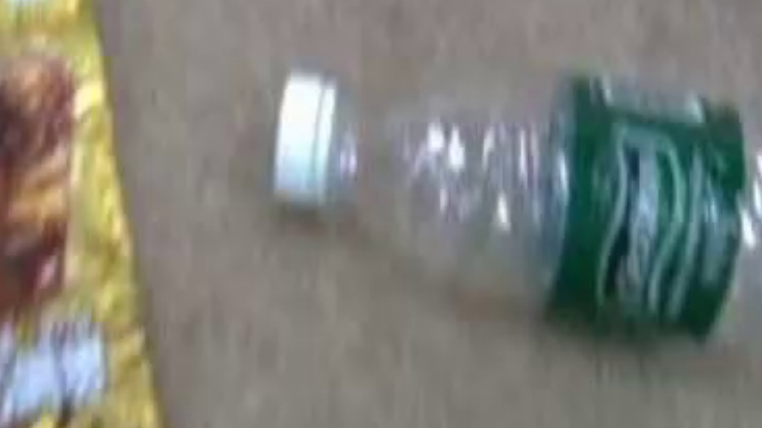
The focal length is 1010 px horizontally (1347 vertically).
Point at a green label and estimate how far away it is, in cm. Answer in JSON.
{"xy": [655, 167], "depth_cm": 30.2}
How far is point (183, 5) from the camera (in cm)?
39.0
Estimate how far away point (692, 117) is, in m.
0.309
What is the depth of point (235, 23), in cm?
38.9
